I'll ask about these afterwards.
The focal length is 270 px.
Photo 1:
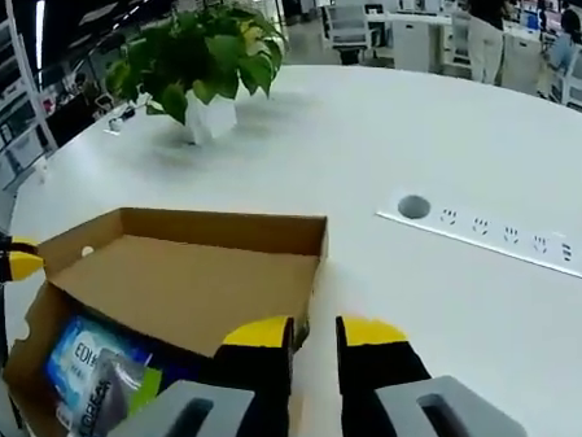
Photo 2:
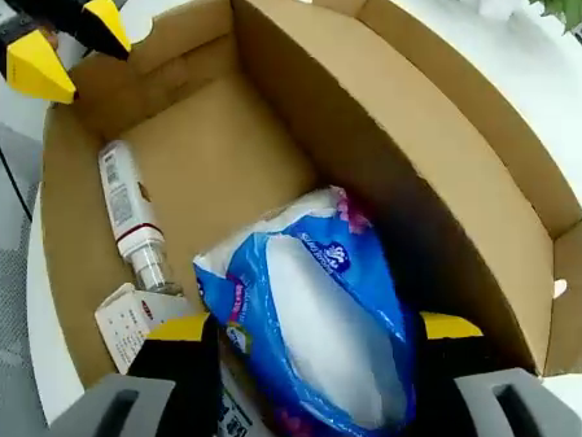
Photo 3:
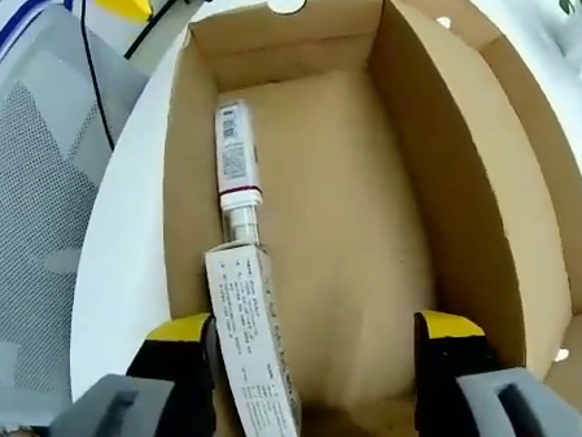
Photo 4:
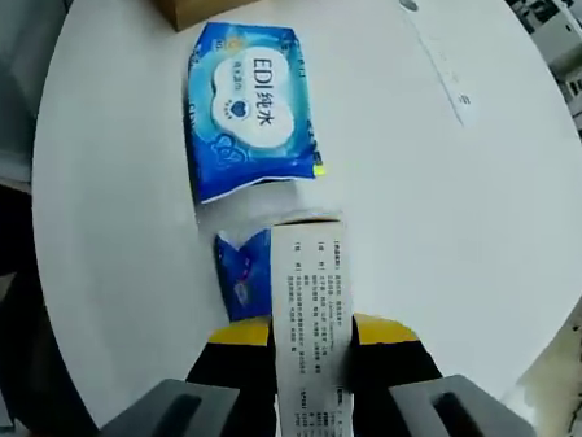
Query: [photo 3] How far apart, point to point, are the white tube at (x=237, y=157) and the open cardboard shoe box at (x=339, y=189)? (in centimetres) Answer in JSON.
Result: {"answer_cm": 7.8}
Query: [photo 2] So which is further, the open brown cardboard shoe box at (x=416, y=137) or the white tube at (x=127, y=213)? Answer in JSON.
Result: {"answer": "white tube"}
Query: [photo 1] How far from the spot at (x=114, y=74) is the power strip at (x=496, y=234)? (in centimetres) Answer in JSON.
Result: {"answer_cm": 70.7}
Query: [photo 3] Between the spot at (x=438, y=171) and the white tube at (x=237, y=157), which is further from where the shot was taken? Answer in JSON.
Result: {"answer": "white tube at (x=237, y=157)"}
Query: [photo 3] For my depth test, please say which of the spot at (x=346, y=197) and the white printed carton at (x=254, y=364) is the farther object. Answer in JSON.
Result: {"answer": "spot at (x=346, y=197)"}
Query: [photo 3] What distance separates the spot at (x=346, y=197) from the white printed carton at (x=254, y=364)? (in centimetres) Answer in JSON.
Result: {"answer_cm": 13.3}
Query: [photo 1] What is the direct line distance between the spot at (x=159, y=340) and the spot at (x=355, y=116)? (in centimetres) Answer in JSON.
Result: {"answer_cm": 50.4}
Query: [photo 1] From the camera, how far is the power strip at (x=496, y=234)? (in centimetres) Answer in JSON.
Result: {"answer_cm": 24.7}
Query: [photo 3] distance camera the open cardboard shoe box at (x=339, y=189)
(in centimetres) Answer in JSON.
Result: {"answer_cm": 20.2}
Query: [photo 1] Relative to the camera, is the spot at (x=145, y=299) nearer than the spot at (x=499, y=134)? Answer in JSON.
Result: {"answer": true}
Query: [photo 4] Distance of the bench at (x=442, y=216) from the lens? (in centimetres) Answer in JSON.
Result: {"answer_cm": 29.0}
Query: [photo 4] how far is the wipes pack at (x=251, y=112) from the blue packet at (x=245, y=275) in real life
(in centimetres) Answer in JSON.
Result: {"answer_cm": 13.8}
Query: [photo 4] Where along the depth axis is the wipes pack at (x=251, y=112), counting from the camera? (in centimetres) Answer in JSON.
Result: {"answer_cm": 22.5}
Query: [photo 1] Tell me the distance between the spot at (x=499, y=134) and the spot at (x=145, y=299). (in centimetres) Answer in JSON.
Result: {"answer_cm": 58.0}
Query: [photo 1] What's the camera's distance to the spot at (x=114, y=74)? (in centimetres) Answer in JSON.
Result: {"answer_cm": 42.5}
